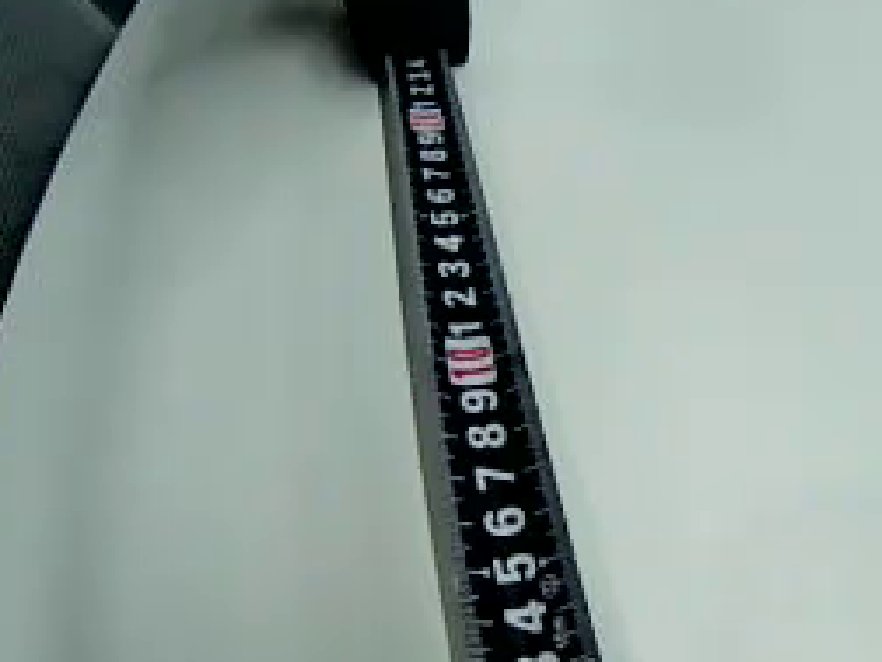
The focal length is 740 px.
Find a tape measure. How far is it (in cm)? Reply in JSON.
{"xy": [526, 653], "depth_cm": 13.2}
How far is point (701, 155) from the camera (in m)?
0.22
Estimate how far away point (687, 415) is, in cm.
16.8
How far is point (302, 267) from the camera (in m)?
0.20
